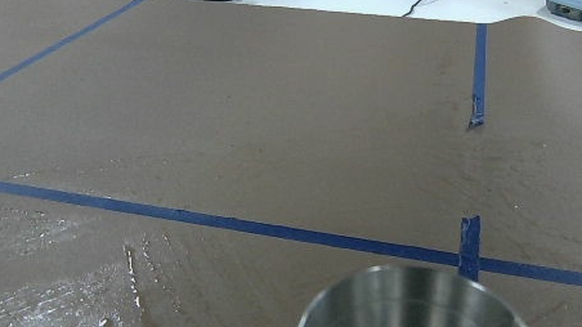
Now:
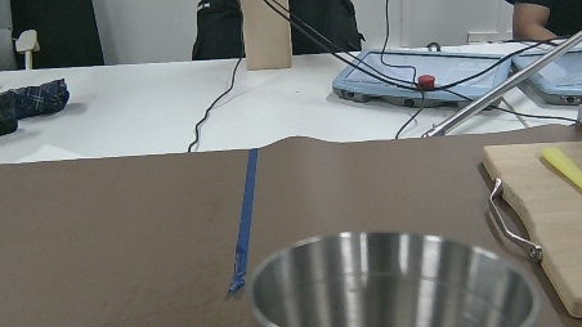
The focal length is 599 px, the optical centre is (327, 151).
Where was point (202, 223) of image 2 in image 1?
[435, 72]
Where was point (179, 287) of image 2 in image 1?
[418, 115]
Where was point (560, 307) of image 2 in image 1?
out of view
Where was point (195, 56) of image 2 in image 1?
out of view
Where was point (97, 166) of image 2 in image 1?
[328, 17]
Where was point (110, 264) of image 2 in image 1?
[349, 88]
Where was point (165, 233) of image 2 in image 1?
[399, 74]
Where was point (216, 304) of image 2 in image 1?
[457, 133]
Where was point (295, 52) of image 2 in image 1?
out of view
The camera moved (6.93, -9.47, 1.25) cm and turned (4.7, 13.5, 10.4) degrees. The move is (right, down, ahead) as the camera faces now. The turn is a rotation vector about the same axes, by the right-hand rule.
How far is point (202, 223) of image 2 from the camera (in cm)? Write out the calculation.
In image 1: (435, 72)
Lens distortion: small
Without the rotation = (435, 72) rotated by (-4.7, -13.5, -10.4) degrees = (282, 117)
Shift in y = 117 - 223 = -106 px
Pixels from centre = 117 - 151 = -34 px
Depth = (focal length * move down - pixels from centre * move ahead) / shift = (599 * (-9.47) - (-34) * 1.25) / (-106) = (-5672.53 - (-42.5)) / (-106) = -5630.03 / (-106) = 53.1 cm
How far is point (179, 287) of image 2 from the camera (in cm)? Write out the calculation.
In image 1: (418, 115)
Lens distortion: small
Without the rotation = (418, 115) rotated by (-4.7, -13.5, -10.4) degrees = (273, 161)
Shift in y = 161 - 287 = -126 px
Pixels from centre = 161 - 151 = 10 px
Depth = (focal length * move down - pixels from centre * move ahead) / shift = (599 * (-9.47) - 10 * 1.25) / (-126) = (-5672.53 - 12.5) / (-126) = -5685.03 / (-126) = 45.1 cm
